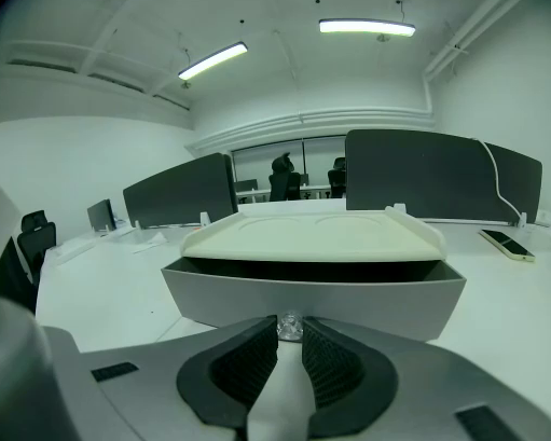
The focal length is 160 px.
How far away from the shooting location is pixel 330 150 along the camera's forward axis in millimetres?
3232

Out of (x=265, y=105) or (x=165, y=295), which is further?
(x=265, y=105)

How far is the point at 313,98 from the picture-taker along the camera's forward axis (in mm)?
2720

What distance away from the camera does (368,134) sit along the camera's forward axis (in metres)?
0.346

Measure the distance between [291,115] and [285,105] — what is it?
55.8 cm

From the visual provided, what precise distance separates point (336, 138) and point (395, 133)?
3.340m

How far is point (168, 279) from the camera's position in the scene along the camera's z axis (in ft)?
0.442

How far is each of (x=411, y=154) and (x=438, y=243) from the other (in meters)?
0.367

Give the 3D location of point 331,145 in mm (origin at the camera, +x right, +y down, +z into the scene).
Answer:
(1158, -1622, 3199)

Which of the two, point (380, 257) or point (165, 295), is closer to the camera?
point (380, 257)

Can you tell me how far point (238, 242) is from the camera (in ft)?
0.493

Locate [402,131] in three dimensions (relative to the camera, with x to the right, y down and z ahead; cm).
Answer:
(30.6, -23.1, 31.1)

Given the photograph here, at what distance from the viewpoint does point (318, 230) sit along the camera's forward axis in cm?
15.7

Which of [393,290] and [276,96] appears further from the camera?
[276,96]

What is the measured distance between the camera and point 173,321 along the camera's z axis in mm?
147

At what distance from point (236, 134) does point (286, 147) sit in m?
1.105

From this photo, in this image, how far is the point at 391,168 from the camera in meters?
0.349

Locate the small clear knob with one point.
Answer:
(289, 327)
